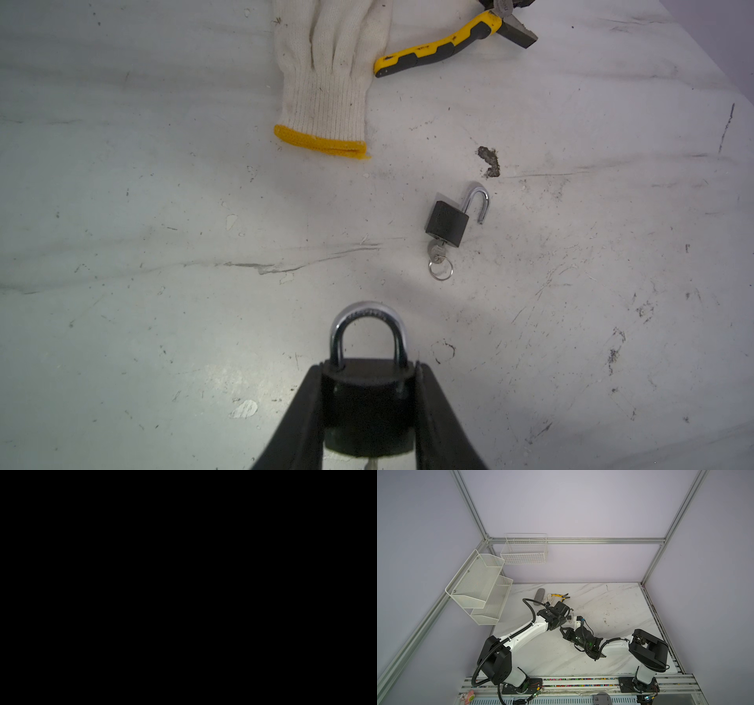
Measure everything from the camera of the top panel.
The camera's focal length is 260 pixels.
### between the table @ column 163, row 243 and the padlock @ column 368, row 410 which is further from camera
I'd go with the table.

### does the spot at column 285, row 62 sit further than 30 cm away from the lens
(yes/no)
no

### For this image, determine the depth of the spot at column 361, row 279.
Its depth is about 21.7 cm.

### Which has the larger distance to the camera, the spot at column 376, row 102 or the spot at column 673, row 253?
I'd go with the spot at column 673, row 253.

